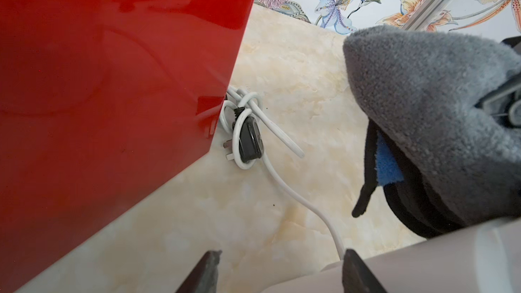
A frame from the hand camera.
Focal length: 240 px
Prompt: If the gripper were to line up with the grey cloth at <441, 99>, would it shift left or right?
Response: right

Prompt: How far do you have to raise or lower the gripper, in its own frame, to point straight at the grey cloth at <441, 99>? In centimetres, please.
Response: 5.6 cm up

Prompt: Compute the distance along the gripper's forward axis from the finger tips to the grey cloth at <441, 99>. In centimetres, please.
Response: about 2.6 cm

